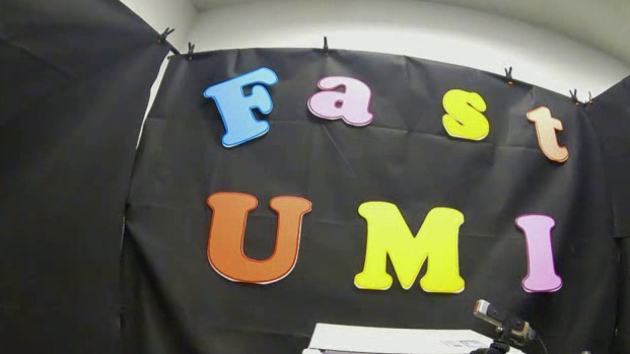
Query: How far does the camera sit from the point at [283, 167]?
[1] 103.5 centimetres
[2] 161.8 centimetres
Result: 1
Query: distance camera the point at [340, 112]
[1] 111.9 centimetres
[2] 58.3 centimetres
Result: 1
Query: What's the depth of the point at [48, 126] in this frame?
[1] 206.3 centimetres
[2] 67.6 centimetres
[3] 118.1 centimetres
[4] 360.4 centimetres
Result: 2
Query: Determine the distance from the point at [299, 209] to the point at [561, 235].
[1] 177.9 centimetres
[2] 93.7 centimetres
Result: 2
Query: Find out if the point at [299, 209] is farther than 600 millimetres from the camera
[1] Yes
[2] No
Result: 1
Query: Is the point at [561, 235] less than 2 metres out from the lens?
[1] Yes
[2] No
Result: 1
